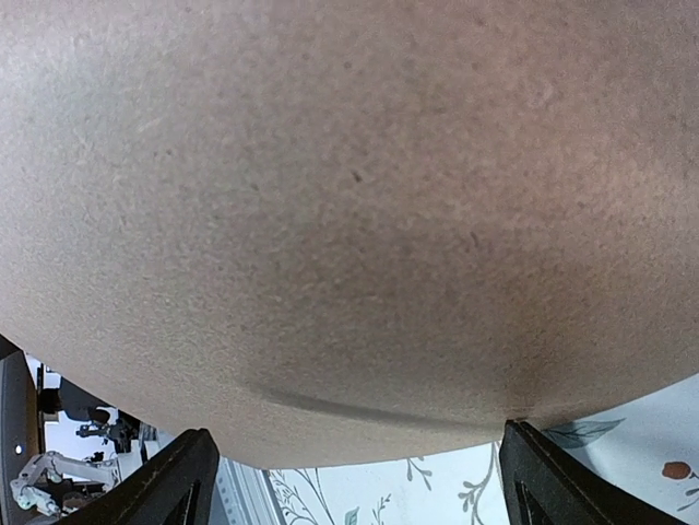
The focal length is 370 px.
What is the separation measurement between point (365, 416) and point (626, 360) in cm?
7.3

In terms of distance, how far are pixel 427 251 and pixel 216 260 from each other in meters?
0.035

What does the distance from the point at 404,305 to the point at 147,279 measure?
5.1 cm

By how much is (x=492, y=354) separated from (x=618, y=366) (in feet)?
0.107

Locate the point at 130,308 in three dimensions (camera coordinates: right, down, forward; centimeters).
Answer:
(-5.4, 1.2, 8.0)

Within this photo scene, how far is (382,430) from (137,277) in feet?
0.284

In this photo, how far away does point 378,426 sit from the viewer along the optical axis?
0.110 meters

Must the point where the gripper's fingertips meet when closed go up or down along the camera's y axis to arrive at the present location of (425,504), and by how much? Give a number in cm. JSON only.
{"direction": "down", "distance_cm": 4.6}

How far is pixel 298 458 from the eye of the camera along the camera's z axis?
0.171 meters

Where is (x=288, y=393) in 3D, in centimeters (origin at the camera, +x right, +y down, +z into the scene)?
(-1.8, 3.7, 9.9)

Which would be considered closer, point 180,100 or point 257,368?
point 180,100

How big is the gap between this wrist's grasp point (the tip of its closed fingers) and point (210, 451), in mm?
43

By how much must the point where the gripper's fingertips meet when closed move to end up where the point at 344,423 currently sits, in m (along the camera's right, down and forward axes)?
(-0.004, 0.000, 0.019)

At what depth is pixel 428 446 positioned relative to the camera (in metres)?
0.121

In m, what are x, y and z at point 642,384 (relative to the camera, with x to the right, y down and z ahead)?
(0.074, 0.031, 0.071)

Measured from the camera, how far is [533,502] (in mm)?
75

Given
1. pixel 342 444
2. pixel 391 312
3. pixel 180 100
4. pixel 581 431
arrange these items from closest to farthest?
pixel 180 100 < pixel 391 312 < pixel 581 431 < pixel 342 444

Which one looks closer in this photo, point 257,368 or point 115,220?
point 115,220

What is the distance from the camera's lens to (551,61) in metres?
0.031

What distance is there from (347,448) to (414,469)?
29mm

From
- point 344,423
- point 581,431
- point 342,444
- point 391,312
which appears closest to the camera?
point 391,312

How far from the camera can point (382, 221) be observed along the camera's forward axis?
4.9cm

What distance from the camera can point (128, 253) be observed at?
6.4 centimetres

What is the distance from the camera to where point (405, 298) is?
60mm

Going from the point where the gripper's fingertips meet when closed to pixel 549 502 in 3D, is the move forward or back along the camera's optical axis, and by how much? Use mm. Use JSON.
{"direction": "back", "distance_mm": 29}

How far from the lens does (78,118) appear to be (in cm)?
4.2

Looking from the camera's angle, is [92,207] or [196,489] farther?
[196,489]
